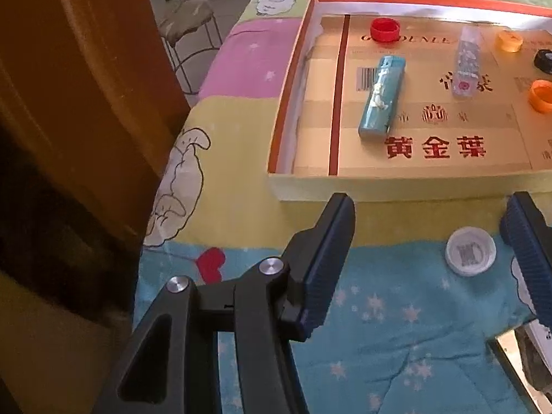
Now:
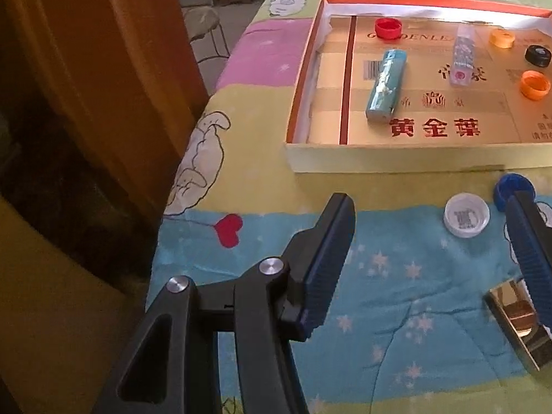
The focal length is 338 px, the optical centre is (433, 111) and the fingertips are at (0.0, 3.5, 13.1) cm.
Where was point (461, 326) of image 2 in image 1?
[463, 371]
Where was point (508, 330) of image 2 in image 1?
[512, 374]
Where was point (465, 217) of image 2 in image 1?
[469, 253]
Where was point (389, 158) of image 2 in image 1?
[385, 184]
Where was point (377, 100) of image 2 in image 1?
[371, 116]
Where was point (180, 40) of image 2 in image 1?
[152, 51]
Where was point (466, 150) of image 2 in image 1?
[470, 173]
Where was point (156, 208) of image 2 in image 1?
[136, 236]
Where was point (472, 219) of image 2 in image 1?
[476, 255]
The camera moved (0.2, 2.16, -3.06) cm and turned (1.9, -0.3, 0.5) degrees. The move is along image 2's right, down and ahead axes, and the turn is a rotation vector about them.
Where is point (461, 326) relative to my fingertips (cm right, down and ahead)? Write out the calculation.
Match in image 1: (463, 371)
Lens distortion: too large to triangulate
Depth ≈ 17.3 cm
Right of the camera ≈ 1.7 cm
Down from the camera ≈ 12.9 cm
Offset = (right, down, depth) - fingertips = (1.7, 12.9, 17.3) - (0.0, 3.5, 13.1) = (1.7, 9.4, 4.2) cm
If I closed now, would that point be between the fingertips? no
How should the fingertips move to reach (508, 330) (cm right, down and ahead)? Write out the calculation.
Match in image 1: (512, 374)
Lens distortion: too large to triangulate
Depth ≈ 16.4 cm
Right of the camera ≈ 4.4 cm
Down from the camera ≈ 12.8 cm
Offset = (right, down, depth) - fingertips = (4.4, 12.8, 16.4) - (0.0, 3.5, 13.1) = (4.4, 9.3, 3.3) cm
If I closed now, would that point be between the fingertips? no
